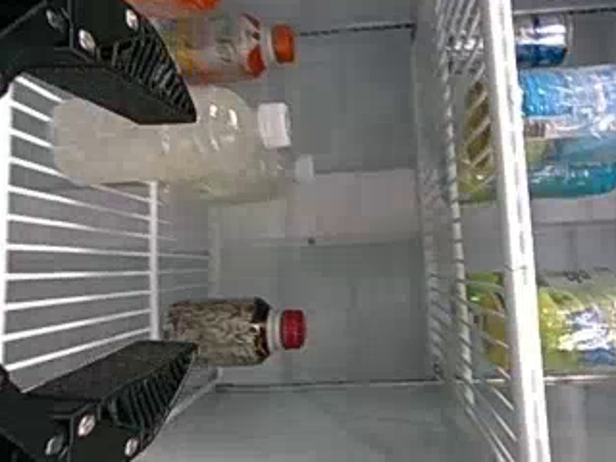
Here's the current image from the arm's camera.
Question: How far from the camera would you say point (x=414, y=416) is?
(1) 376.8 cm
(2) 178.0 cm
(3) 84.1 cm
(4) 39.7 cm
Answer: (4) 39.7 cm

Question: depth check: point (x=603, y=255) beyond point (x=131, y=128)?
(1) No
(2) Yes
Answer: (2) Yes

Question: what depth is point (x=566, y=260) at
(1) 24.9 cm
(2) 52.3 cm
(3) 109.7 cm
Answer: (2) 52.3 cm

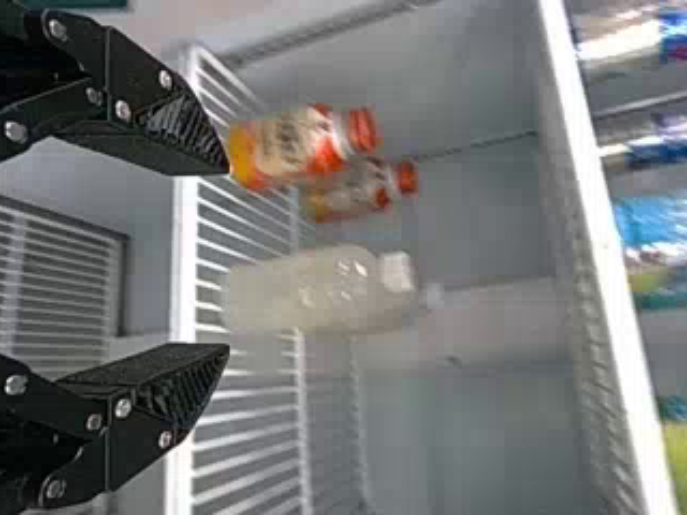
Question: How far from the camera would you say point (x=499, y=303) is?
(1) 13.2 cm
(2) 122.1 cm
(3) 58.2 cm
(4) 27.8 cm
Answer: (3) 58.2 cm

Question: depth check: point (x=548, y=153) beyond point (x=200, y=123)?
(1) Yes
(2) No
Answer: (1) Yes

Question: what depth is point (x=462, y=445) at
(1) 216.4 cm
(2) 56.8 cm
(3) 110.9 cm
Answer: (2) 56.8 cm

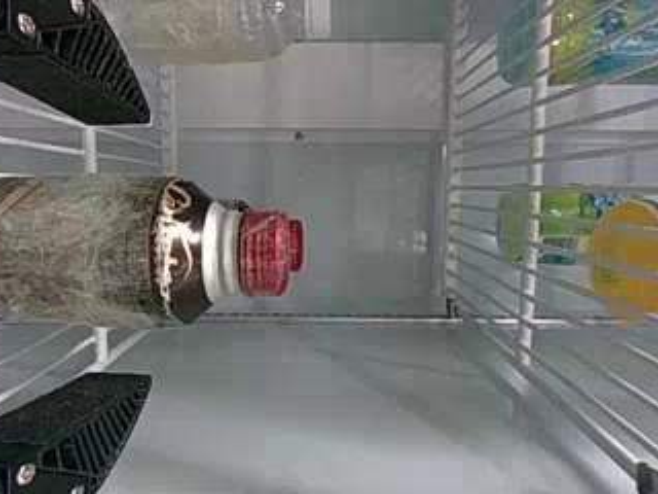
Question: How far from the camera would you say point (x=50, y=136) is?
(1) 81.8 cm
(2) 20.3 cm
(3) 40.8 cm
(4) 164.0 cm
Answer: (3) 40.8 cm

Question: depth check: point (x=385, y=243) beyond point (x=165, y=460)?
(1) No
(2) Yes
Answer: (2) Yes

Question: what depth is point (x=25, y=455) at
(1) 23.5 cm
(2) 5.2 cm
(3) 50.1 cm
(4) 11.0 cm
Answer: (4) 11.0 cm

